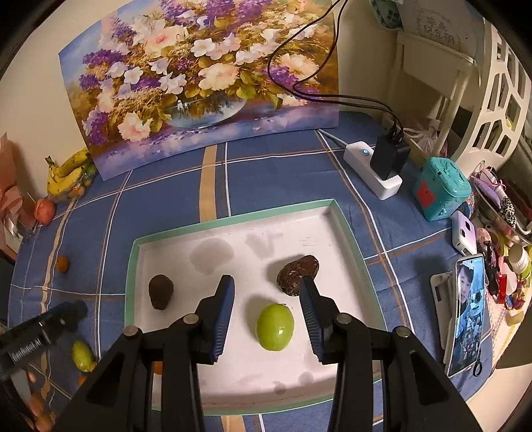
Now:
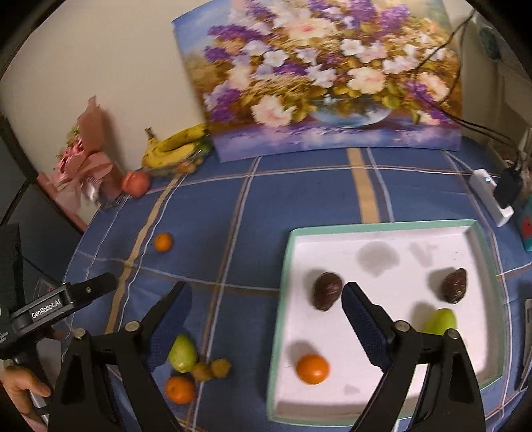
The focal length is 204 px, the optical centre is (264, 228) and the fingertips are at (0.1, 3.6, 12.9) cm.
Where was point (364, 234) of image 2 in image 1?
[198, 233]
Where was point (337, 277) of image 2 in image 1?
[167, 278]
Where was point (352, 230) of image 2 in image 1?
[186, 231]
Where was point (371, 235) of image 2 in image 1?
[206, 234]
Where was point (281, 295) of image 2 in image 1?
[126, 300]
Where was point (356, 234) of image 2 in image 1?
[190, 235]
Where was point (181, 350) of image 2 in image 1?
[79, 353]
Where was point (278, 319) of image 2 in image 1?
[125, 320]
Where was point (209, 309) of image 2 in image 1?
[94, 316]
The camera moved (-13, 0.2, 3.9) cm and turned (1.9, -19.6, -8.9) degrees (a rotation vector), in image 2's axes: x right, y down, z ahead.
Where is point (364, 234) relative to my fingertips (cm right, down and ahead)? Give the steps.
Same point in image 1: (198, 233)
Lens distortion: too large to triangulate
Depth ~ 24.4 cm
Right of the camera ~ 12.9 cm
Down from the camera ~ 0.8 cm
Offset = (right, down, depth) - fingertips = (12.9, 0.8, 24.4) - (0.1, 3.6, 12.9) = (12.8, -2.8, 11.5) cm
Would closing now pinch that exact spot? no
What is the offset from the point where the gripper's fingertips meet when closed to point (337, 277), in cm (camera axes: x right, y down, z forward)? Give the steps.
Same point in image 1: (167, 278)
Lens distortion: too large to triangulate
Depth ~ 20.5 cm
Right of the camera ~ 7.8 cm
Down from the camera ~ 5.3 cm
Offset = (right, down, depth) - fingertips = (7.8, 5.3, 20.5) - (0.1, 3.6, 12.9) = (7.7, 1.7, 7.6) cm
Would closing now pinch that exact spot? no
